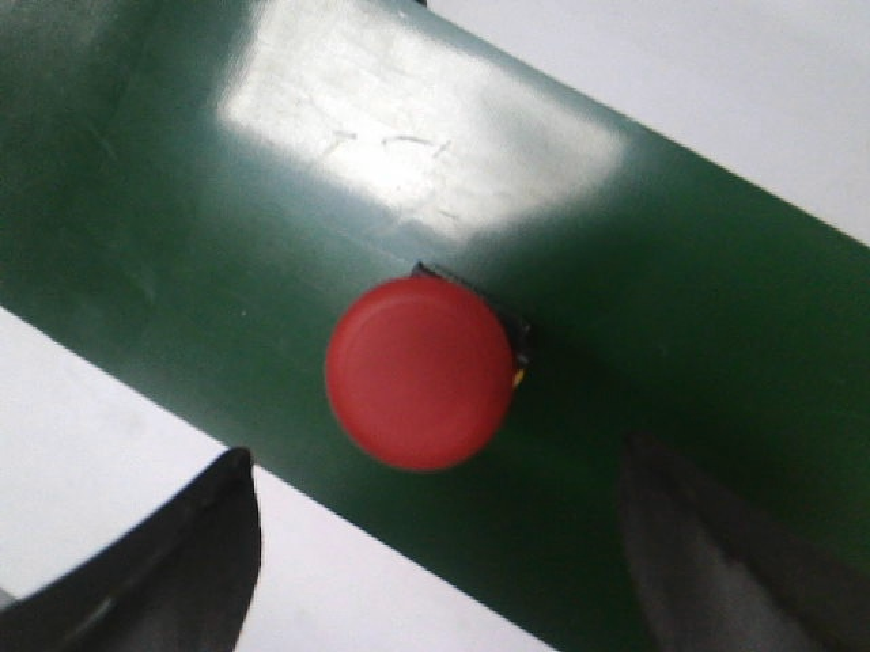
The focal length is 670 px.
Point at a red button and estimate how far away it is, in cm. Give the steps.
Location: (418, 356)
Edge pixels: (420, 277), (420, 469)
Apparent span = 469 - 277 = 192 px
Physical span ≈ 3.8 cm
Depth = focal length * physical span / apparent span = 670 * 3.8 / 192 = 13.3 cm
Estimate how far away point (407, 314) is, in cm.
13.0
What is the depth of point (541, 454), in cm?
20.6
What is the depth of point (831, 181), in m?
0.26
